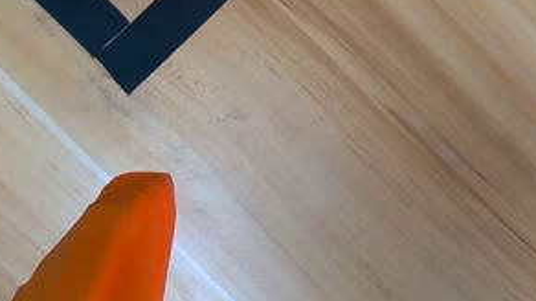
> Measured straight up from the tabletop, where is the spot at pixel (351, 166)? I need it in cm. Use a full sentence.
Relative to the tabletop, the height of the spot at pixel (351, 166) is 0.0 centimeters.
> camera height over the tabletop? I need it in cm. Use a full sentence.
The camera is 28.4 centimeters above the tabletop.
